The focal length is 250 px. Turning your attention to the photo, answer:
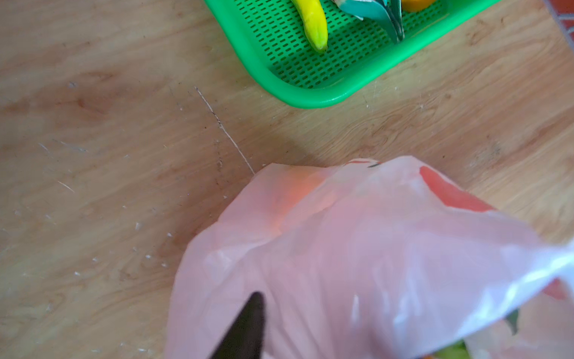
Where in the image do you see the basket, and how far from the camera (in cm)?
(337, 97), 21.8 cm

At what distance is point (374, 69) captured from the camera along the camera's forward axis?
22.2cm

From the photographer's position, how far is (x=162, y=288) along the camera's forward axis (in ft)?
0.920

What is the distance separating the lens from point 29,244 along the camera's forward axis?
27.5cm

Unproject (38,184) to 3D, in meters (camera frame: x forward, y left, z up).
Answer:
(0.281, 0.248, -0.003)

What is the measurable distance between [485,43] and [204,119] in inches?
16.84

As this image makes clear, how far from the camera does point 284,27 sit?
1.052ft

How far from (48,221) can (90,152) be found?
7.2 cm

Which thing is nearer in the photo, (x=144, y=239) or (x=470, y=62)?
(x=144, y=239)

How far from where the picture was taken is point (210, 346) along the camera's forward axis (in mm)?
117

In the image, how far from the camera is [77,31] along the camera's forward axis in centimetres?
30.0

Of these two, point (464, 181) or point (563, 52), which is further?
point (563, 52)

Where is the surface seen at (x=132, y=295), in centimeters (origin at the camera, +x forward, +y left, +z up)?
(27.8, 15.3, -10.7)

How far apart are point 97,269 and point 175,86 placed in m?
0.196

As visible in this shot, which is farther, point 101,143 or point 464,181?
point 464,181

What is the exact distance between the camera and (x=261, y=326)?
0.084m

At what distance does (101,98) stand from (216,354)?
0.317 m

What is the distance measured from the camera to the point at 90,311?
273 mm
